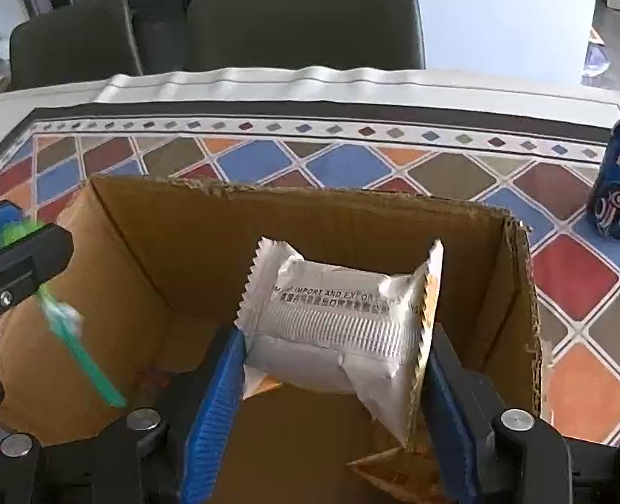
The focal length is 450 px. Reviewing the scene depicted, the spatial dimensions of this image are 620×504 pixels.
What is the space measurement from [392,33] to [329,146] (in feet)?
0.754

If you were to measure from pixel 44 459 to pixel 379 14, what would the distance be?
62.8 centimetres

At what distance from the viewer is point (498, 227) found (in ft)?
0.613

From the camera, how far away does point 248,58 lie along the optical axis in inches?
24.76

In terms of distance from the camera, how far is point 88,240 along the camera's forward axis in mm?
240

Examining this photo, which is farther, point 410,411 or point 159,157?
point 159,157

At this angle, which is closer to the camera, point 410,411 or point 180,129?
point 410,411

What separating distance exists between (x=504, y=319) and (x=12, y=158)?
2.280 ft

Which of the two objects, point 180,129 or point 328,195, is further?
point 180,129

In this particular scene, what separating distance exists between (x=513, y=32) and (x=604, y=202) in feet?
3.504

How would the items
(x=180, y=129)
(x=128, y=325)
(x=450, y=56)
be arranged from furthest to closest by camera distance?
(x=450, y=56), (x=180, y=129), (x=128, y=325)

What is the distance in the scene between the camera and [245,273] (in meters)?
0.266

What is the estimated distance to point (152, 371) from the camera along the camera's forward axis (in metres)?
0.309

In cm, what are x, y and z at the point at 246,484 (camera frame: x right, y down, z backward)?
(-4.1, 14.9, -25.6)

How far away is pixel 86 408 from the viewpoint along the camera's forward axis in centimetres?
24.2

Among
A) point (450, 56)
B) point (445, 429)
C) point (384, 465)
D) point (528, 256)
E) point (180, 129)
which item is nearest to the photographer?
point (445, 429)

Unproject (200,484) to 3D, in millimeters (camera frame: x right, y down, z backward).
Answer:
(-20, 43, -73)

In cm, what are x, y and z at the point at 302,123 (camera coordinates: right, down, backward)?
(-0.9, -14.9, -50.7)

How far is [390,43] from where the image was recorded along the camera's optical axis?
1.865 feet

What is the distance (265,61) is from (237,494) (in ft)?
1.885

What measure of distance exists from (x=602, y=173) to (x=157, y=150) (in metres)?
0.481

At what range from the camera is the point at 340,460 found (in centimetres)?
25.7

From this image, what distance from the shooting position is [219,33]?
0.621 metres
